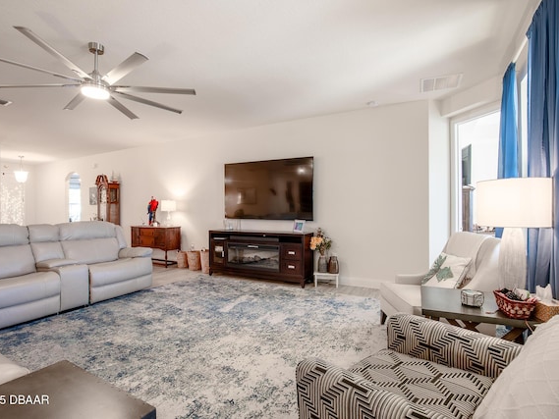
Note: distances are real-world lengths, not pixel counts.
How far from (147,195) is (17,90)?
3374 millimetres

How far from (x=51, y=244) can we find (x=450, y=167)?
17.3ft

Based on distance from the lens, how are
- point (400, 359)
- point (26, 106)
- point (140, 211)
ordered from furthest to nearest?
point (140, 211), point (26, 106), point (400, 359)

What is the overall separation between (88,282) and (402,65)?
13.7ft

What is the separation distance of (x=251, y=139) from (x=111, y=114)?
7.18 ft

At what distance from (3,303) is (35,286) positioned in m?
0.27

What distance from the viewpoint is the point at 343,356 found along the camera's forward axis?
90.9 inches

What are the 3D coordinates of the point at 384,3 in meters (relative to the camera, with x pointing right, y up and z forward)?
(0.74, 1.46, 2.13)

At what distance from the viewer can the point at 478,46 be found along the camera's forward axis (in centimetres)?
271

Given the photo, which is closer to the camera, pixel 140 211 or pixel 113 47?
pixel 113 47

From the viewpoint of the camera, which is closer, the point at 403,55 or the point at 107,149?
the point at 403,55

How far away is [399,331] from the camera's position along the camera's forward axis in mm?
1544

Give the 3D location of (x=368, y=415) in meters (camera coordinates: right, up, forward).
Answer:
(0.28, -0.64, 0.93)

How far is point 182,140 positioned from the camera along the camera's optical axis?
6265 mm

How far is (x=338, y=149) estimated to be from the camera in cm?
462

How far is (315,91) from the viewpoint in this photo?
3741 millimetres

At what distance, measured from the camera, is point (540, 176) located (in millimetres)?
1917

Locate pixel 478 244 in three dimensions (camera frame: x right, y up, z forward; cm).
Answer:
(166, -29, 249)

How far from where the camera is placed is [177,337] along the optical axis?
2696 millimetres

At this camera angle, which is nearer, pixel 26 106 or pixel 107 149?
pixel 26 106

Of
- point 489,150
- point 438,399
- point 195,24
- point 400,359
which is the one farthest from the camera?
point 489,150

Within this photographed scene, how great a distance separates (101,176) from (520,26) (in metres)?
7.89

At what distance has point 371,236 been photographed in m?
4.40
